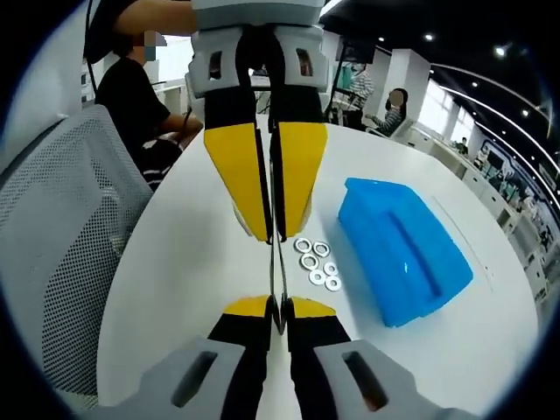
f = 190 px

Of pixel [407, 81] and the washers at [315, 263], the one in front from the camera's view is the washers at [315, 263].
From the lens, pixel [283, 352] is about 10.8 centimetres away.
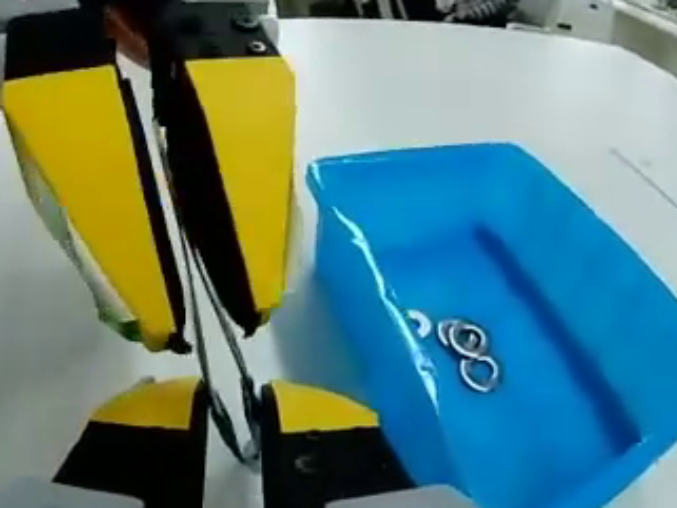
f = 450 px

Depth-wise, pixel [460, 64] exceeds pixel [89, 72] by 45.0 centimetres.
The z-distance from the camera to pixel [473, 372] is 17.5 centimetres.
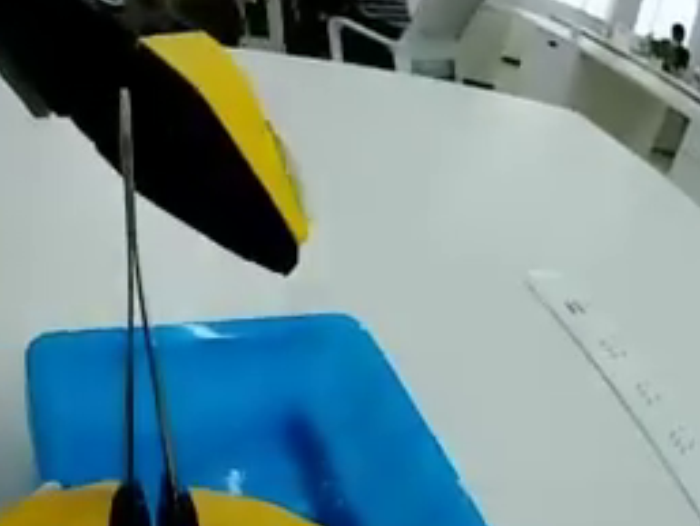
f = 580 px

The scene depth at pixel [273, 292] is 30.2 centimetres.
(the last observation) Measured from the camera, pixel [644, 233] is 60.2 centimetres away.
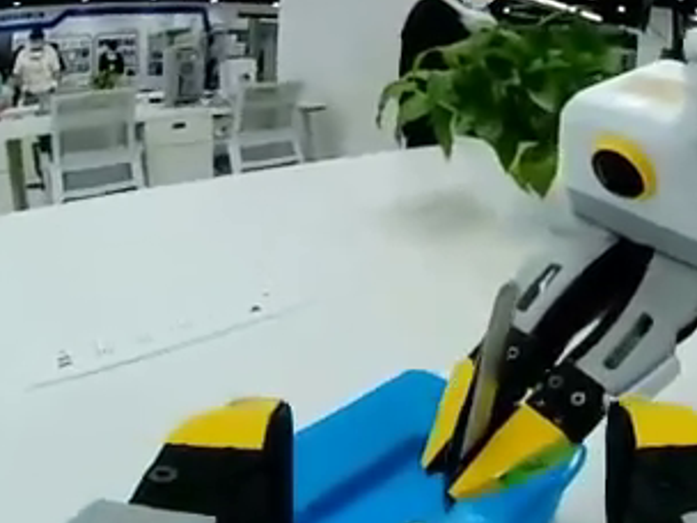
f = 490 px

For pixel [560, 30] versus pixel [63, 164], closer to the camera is pixel [560, 30].
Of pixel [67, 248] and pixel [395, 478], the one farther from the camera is pixel [67, 248].
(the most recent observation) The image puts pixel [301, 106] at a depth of 292.5 centimetres.
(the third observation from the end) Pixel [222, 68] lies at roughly 7.6 centimetres from the camera.
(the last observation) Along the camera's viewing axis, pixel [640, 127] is 13.0 centimetres out.
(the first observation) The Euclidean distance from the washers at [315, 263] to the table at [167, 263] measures 14.2 centimetres.
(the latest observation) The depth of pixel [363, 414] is 26.8 centimetres.
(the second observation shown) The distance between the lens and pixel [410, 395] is 13.0 centimetres.
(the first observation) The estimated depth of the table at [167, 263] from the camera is 14.5 centimetres.
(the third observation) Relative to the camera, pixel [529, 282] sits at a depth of 41.0 centimetres.
